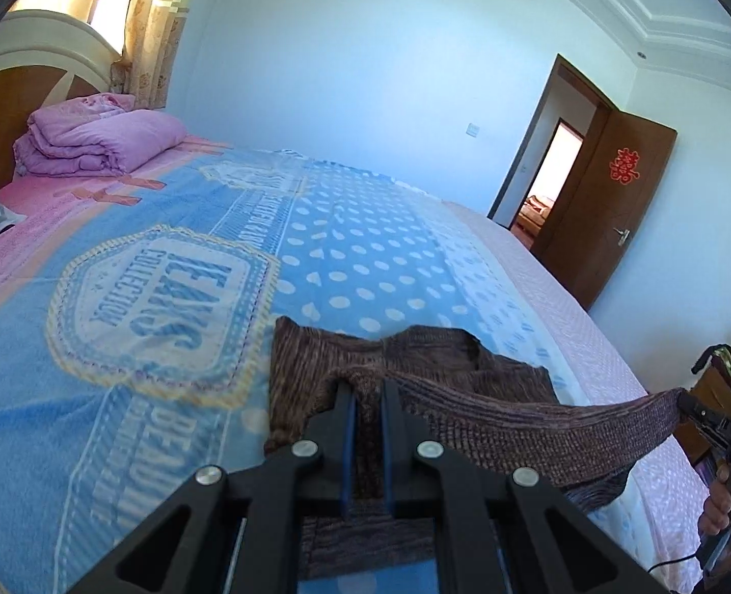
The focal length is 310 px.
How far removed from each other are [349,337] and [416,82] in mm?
1901

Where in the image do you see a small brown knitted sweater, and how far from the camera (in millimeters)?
[427, 365], 368 millimeters

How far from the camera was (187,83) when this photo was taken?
1.313 meters

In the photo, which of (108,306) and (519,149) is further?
(519,149)

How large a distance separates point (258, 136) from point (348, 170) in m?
0.909

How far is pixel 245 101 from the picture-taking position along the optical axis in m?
1.488

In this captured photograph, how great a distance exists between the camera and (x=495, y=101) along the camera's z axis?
171.1 centimetres

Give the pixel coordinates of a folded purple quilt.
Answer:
(96, 138)

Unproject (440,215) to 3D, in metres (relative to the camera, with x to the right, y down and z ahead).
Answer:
(0.255, -0.277, 1.020)

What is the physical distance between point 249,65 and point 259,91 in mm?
188

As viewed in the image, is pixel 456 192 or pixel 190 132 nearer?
pixel 190 132

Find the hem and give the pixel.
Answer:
[554, 421]

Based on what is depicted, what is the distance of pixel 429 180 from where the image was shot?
1.994 metres

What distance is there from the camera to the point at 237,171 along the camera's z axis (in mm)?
736

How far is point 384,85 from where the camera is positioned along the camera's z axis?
62.99 inches

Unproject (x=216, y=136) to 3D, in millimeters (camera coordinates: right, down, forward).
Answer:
(-899, -984, 1567)

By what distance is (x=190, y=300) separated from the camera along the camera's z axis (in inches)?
12.53

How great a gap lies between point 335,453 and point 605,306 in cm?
245.4

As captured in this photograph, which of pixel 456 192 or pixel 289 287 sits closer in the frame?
pixel 289 287

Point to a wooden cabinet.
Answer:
[722,396]

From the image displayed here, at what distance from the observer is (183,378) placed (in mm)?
239

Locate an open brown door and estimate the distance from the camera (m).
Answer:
[615,192], 1.736 m
